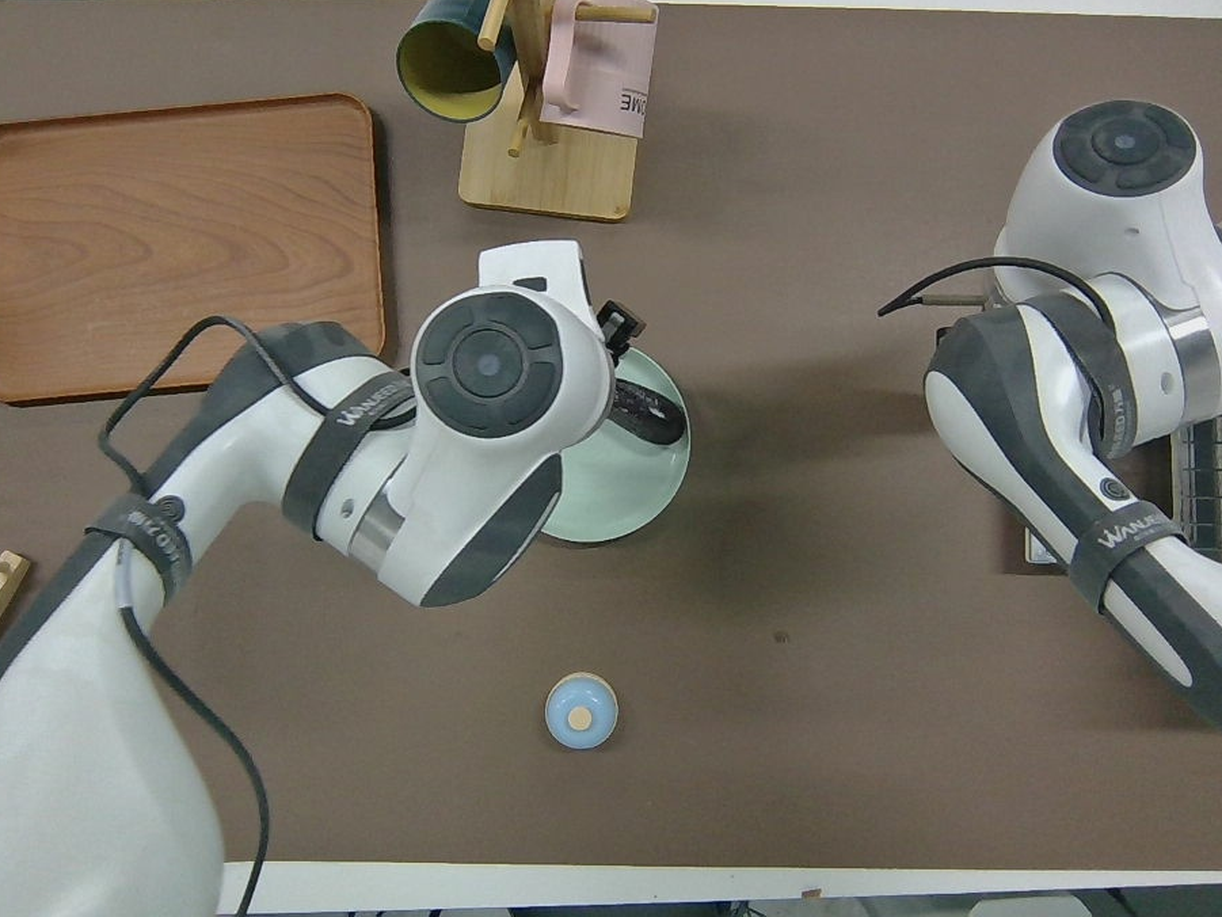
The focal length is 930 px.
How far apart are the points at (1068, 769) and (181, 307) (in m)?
0.901
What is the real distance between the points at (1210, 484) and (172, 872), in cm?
83.6
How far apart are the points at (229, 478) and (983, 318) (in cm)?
40.8
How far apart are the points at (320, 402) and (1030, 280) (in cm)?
42.6
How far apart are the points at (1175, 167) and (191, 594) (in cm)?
80.9
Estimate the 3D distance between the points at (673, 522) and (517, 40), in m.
0.423
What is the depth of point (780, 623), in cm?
84.0
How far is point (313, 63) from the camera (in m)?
0.883
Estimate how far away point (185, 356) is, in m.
0.840
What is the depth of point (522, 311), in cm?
43.7
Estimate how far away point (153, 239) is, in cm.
85.7
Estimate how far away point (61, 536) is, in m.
0.843
